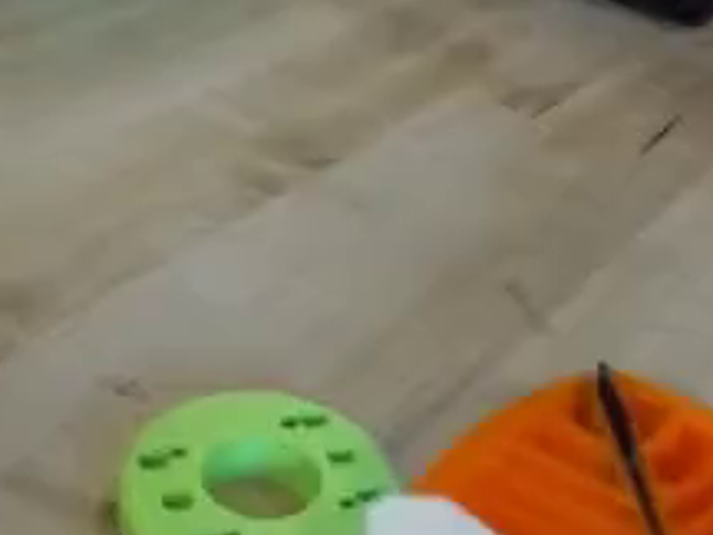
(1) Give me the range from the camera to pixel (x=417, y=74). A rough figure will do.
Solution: Around 27 inches.
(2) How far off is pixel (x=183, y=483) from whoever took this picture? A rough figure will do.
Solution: 14 inches or so.
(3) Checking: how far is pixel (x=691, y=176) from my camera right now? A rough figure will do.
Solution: Its depth is about 25 inches.
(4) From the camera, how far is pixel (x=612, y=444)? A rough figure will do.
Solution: That's 6 inches.
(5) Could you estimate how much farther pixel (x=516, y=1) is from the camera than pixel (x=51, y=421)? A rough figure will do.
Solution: Depth difference is 16 inches.
